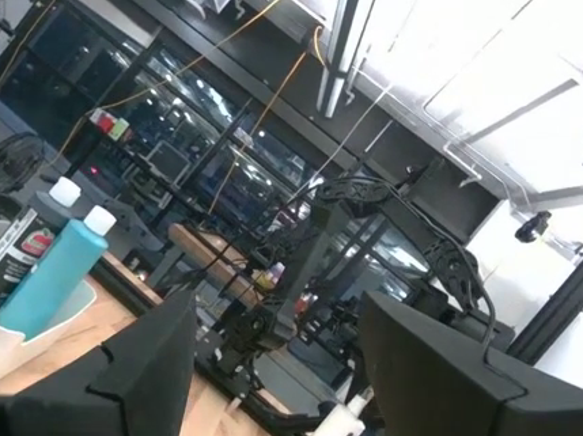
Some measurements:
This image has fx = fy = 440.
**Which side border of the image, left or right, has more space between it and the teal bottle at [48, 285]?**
Right

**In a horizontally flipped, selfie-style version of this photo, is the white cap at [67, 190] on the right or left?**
Right

